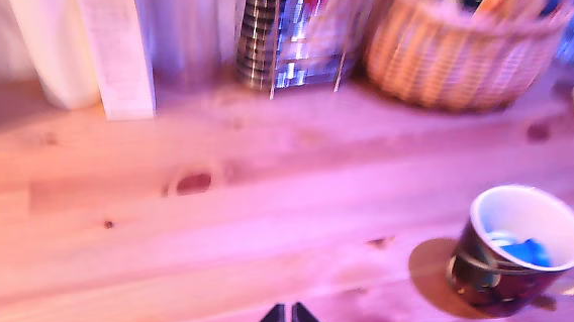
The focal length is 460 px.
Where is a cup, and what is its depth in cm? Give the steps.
Position in the image: (484, 274)
Endpoints: (499, 304), (542, 190)
Size in pixels = sqrt((542 - 499)^2 + (304 - 190)^2) = 122 px
True size: about 9.7 cm
Distance = focal length * true size / size in pixels = 460 * 9.7 / 122 = 36.6 cm
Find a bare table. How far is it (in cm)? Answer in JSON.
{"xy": [145, 263], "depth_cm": 39.8}
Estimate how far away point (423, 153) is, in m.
0.512
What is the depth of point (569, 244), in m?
0.345
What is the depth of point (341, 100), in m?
0.569
